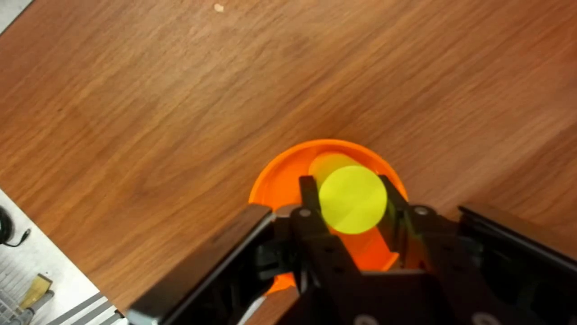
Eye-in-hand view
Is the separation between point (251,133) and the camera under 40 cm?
yes

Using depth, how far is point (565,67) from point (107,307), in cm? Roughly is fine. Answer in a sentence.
A string stretched from point (565,67) to point (107,307) would measure 110 cm.

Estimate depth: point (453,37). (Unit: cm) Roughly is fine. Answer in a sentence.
The z-distance from the camera to point (453,37) is 18 cm.

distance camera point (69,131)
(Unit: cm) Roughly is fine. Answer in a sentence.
The camera sees point (69,131) at a depth of 21 cm.

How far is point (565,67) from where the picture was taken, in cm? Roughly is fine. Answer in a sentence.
The camera is separated from point (565,67) by 18 cm.

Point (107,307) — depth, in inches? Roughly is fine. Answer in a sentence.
In this image, the depth of point (107,307) is roughly 37 in.

